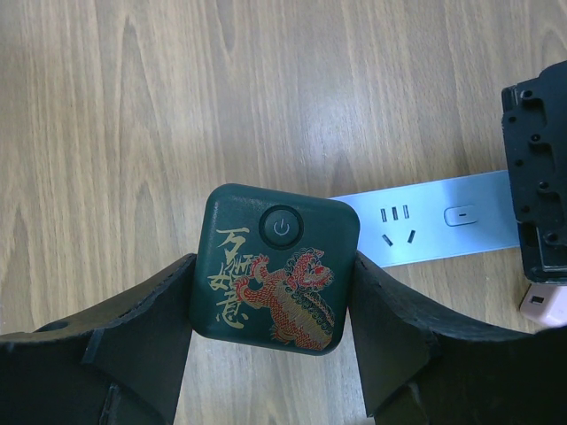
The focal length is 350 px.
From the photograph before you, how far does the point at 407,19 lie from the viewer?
236mm

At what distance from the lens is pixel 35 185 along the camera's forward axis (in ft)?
0.808

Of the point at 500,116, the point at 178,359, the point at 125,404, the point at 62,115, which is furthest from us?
the point at 62,115

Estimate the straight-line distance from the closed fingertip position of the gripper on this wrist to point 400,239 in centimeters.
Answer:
8.5

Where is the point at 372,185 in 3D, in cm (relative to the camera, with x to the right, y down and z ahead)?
(5.7, -1.9, 22.8)

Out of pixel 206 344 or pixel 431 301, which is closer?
pixel 431 301

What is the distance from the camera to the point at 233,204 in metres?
0.126

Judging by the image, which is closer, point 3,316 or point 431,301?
point 431,301

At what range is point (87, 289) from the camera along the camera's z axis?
0.777 feet

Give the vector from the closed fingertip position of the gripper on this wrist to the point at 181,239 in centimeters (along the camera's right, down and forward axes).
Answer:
(-6.5, -0.3, 8.6)

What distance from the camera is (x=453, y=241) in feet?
0.638

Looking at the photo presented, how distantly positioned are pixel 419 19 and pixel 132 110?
208mm

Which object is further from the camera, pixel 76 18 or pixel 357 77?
pixel 76 18

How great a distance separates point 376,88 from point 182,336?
0.195 metres

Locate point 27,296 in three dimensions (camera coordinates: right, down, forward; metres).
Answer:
(-0.178, 0.056, 0.240)

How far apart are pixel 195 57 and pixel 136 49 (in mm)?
44

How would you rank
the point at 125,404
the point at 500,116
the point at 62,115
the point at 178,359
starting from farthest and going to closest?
1. the point at 62,115
2. the point at 500,116
3. the point at 178,359
4. the point at 125,404

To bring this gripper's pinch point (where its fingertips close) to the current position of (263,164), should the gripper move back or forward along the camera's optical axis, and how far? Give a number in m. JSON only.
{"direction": "forward", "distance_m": 0.086}

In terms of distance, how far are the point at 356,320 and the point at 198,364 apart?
5.65 inches

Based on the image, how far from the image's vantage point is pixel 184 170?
239 millimetres

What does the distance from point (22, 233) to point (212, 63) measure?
0.589 feet

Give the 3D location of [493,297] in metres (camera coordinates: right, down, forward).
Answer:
(0.130, 0.051, 0.216)

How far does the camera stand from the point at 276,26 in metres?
0.242

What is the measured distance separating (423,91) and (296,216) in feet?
0.522

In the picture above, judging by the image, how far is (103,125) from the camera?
246 mm

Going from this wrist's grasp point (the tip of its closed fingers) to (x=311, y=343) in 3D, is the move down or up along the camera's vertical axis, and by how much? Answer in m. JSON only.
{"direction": "down", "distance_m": 0.027}

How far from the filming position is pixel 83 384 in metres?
0.063
